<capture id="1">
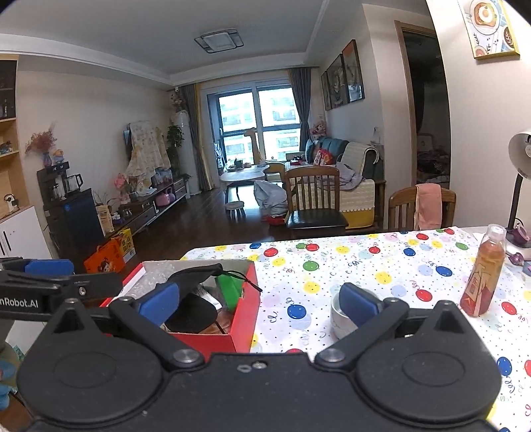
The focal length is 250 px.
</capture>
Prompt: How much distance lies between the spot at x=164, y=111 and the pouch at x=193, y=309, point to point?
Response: 4.75 meters

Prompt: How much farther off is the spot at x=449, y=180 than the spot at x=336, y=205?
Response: 0.69 meters

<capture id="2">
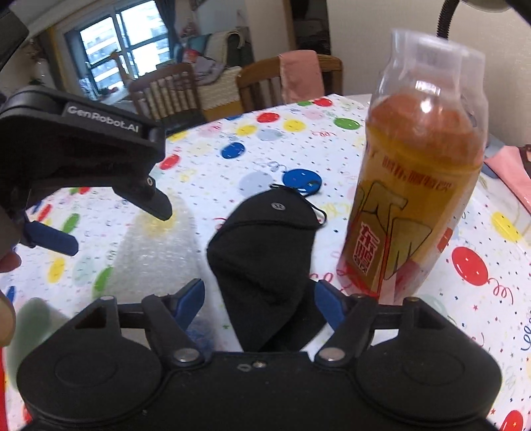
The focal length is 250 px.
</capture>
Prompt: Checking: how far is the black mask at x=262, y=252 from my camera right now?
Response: 0.19 meters

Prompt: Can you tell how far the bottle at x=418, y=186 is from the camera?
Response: 0.09 meters

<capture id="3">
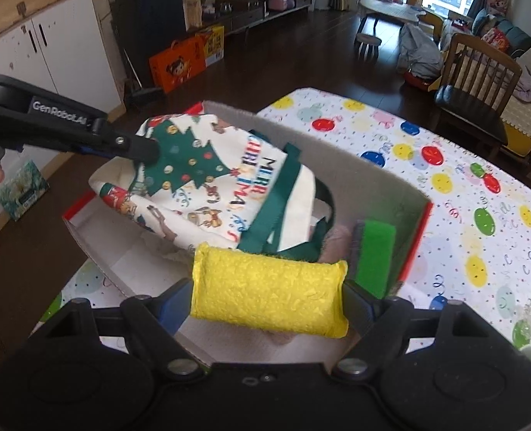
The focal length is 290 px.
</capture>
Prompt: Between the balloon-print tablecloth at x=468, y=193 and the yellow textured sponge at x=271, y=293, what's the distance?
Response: 0.40 meters

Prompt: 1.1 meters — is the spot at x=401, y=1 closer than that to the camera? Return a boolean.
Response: false

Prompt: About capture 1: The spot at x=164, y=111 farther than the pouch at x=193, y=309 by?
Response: 3.75 meters

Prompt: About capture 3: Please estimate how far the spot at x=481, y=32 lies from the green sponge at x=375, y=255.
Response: 3.96 meters

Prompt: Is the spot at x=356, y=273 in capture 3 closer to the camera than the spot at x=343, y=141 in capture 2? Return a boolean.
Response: true

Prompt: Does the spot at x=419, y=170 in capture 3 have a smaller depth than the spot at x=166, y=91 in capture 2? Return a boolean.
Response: true

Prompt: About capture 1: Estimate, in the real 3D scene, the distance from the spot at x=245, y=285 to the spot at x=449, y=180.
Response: 3.46 meters

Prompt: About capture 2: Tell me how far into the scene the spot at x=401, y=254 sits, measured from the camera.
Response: 0.11 meters

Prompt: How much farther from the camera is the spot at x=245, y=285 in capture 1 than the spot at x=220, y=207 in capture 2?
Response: 0.14 meters

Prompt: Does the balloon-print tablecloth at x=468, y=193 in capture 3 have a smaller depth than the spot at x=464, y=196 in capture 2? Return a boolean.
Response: false

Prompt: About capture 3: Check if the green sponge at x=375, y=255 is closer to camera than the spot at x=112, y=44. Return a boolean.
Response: true

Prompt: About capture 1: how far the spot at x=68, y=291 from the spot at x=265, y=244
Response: 0.68 meters

